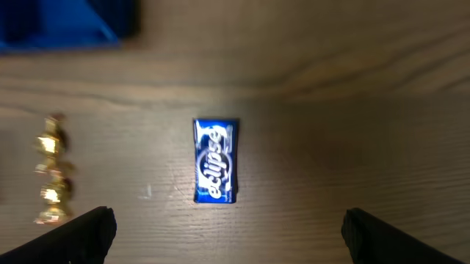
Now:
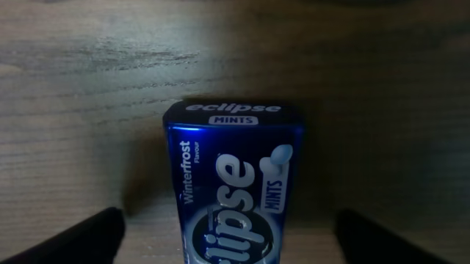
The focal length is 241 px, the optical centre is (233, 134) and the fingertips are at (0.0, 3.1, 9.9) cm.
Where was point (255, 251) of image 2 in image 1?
[223, 171]
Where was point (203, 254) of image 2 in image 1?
[203, 172]
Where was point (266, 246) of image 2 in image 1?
[227, 169]
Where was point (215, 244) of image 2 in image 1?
[207, 168]
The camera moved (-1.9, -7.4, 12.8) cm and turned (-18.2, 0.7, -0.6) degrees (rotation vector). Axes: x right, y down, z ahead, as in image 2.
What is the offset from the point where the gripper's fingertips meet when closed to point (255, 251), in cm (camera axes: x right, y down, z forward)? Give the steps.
Same point in image 1: (223, 171)
Lens distortion: small
Corrected for the turn = (223, 171) rotated by (18.2, -0.7, 0.6) degrees = (220, 94)
Parallax in y = 94 - 251 = -157 px
Pixels from centre = 94 - 134 = -40 px
Depth = (focal length · move down - pixels from centre · move ahead) / parallax = (241 · (-7.4) - (-40) · 12.8) / (-157) = (-1783.4 - (-512)) / (-157) = -1271.4 / (-157) = 8.1 cm
Right of the camera = (x - centre x) · depth / focal length = (255 - 233) · 8.1 / 241 = 0.7 cm
Down from the camera = (y - centre y) · depth / focal length = (251 - 134) · 8.1 / 241 = 3.9 cm
From the fingertips = (right, down, depth) - fingertips = (0.7, 3.9, 8.1) - (0.0, 3.1, 9.9) = (0.7, 0.8, -1.8) cm
If I closed now, would that point be between the fingertips? yes
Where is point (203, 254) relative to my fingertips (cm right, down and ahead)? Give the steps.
Same point in image 1: (203, 172)
Lens distortion: small
Corrected for the turn = (203, 172) rotated by (18.2, -0.7, 0.6) degrees = (200, 94)
Parallax in y = 94 - 254 = -160 px
Pixels from centre = 94 - 134 = -40 px
Depth = (focal length · move down - pixels from centre · move ahead) / parallax = (241 · (-7.4) - (-40) · 12.8) / (-160) = (-1783.4 - (-512)) / (-160) = -1271.4 / (-160) = 7.9 cm
Right of the camera = (x - centre x) · depth / focal length = (203 - 233) · 7.9 / 241 = -1.0 cm
Down from the camera = (y - centre y) · depth / focal length = (254 - 134) · 7.9 / 241 = 3.9 cm
From the fingertips = (right, down, depth) - fingertips = (-1.0, 3.9, 7.9) - (0.0, 3.1, 9.9) = (-1.0, 0.8, -2.0) cm
If I closed now, would that point be between the fingertips? yes
